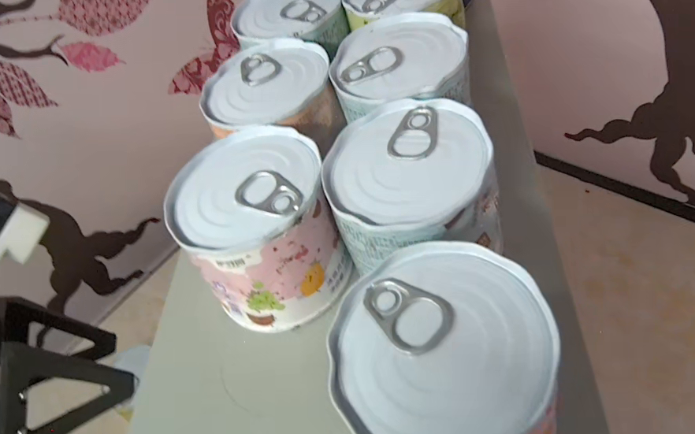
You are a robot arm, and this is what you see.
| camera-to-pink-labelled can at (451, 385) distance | 15.9 cm |
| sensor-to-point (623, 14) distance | 58.8 cm |
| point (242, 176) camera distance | 25.0 cm |
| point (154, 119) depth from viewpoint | 81.1 cm |
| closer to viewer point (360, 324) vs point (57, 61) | point (360, 324) |
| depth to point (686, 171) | 64.9 cm |
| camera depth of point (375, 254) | 22.1 cm |
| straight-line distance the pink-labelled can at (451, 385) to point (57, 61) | 70.3 cm |
